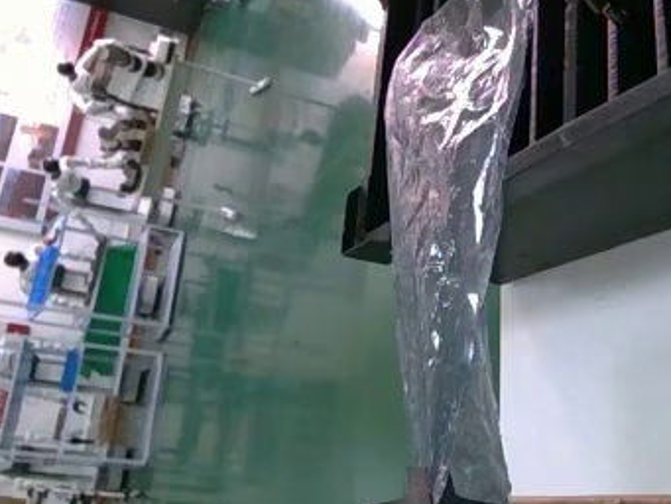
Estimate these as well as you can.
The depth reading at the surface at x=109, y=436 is 6.75 meters.
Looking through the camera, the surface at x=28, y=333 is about 7.17 meters away.
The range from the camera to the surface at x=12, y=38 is 8.02 meters.
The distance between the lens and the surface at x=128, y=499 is 6.39 meters.
